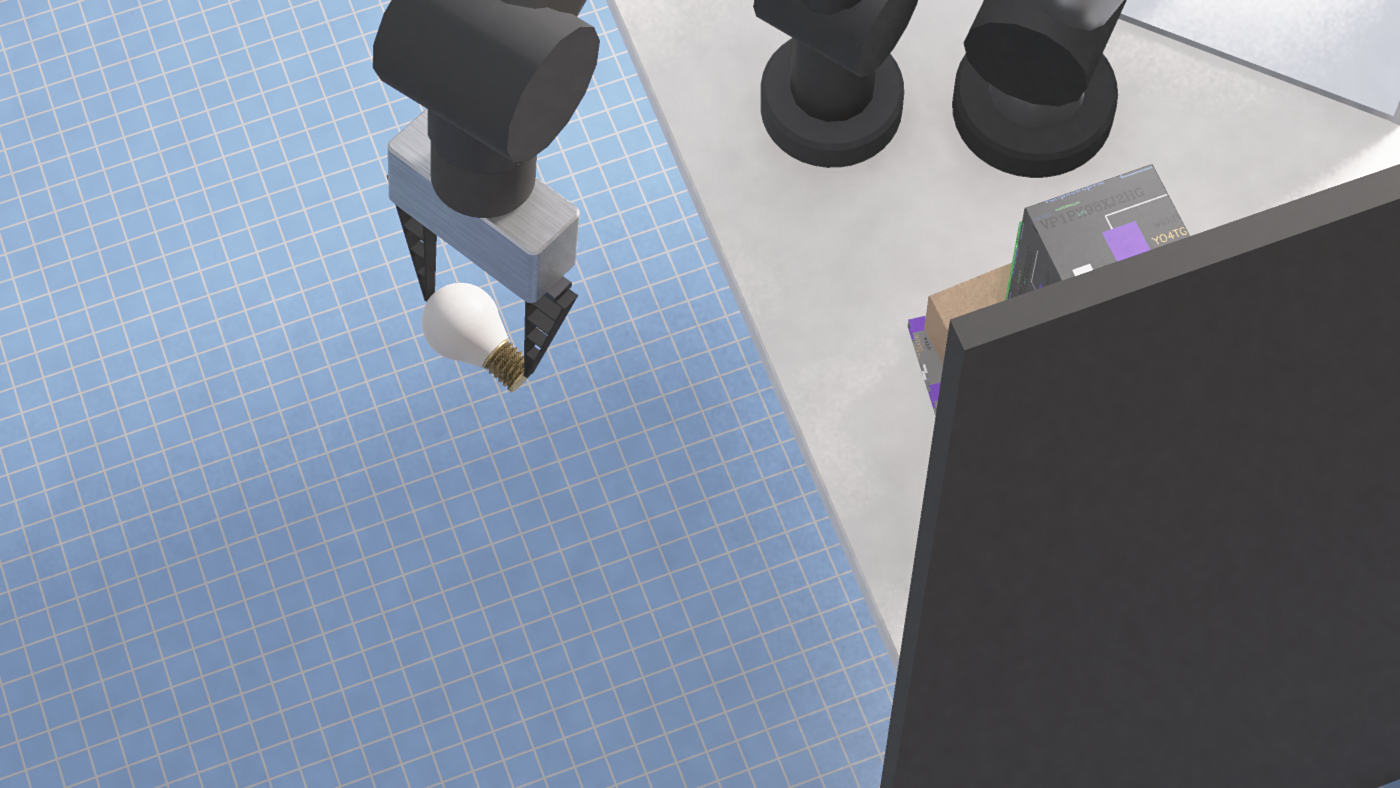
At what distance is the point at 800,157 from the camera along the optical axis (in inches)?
87.12

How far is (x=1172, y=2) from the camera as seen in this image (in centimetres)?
227.3

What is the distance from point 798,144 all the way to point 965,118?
0.14 meters

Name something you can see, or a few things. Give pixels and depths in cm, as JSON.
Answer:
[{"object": "bulb", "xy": [472, 332], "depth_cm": 180.8}]

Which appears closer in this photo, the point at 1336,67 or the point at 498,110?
the point at 498,110

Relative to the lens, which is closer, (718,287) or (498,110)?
(498,110)

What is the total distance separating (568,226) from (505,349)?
0.588 ft

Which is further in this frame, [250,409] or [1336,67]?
[250,409]

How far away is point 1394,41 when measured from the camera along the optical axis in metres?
2.25

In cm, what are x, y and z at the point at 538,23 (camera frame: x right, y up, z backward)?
(-8.9, 20.4, -152.5)

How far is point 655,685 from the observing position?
2921mm

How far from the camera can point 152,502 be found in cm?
302.0

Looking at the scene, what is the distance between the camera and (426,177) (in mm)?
1668

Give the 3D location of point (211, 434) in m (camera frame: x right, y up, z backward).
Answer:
(-0.540, -0.045, -3.055)

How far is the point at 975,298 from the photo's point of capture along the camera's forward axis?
2090mm

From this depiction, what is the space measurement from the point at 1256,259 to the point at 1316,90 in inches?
29.92

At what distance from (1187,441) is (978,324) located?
0.982 feet

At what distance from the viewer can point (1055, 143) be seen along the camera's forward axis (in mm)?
2186
